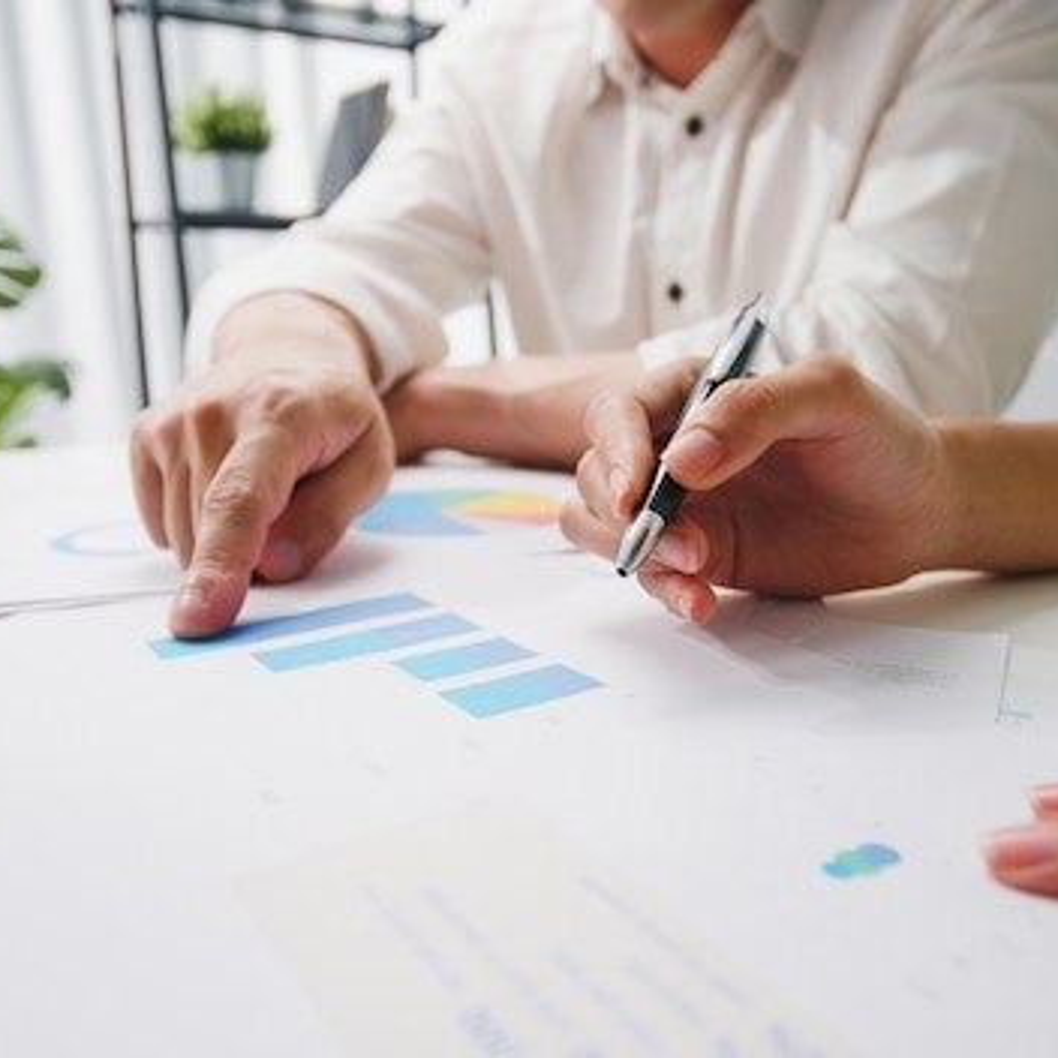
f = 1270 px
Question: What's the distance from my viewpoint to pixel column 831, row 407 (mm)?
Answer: 512 mm

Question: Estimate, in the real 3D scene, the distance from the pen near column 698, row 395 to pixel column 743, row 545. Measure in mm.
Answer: 82 mm

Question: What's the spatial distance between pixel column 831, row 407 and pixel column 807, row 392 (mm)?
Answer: 14 mm

